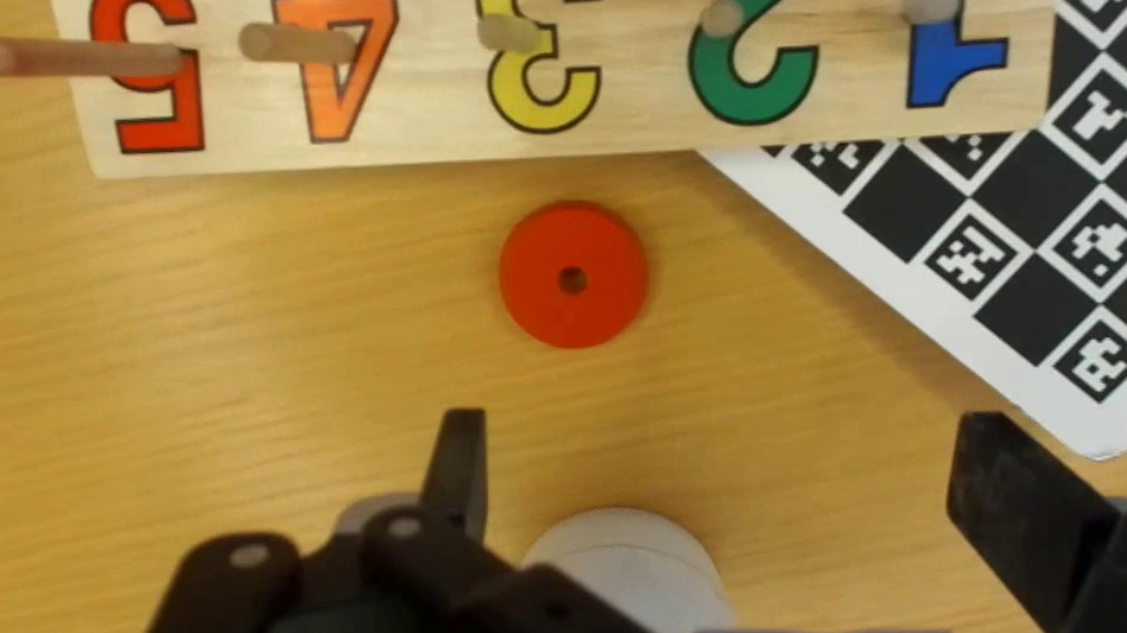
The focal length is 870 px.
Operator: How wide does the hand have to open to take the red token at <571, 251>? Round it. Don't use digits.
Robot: Four centimetres
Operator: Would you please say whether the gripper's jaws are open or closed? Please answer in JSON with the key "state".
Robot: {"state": "open"}
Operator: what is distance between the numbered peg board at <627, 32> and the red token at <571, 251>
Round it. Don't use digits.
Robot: Five centimetres
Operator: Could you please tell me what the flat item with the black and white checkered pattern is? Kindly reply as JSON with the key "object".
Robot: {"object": "calibration board"}
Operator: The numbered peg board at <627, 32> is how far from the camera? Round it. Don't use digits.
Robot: Eighteen centimetres
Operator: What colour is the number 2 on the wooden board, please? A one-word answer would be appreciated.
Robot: Green
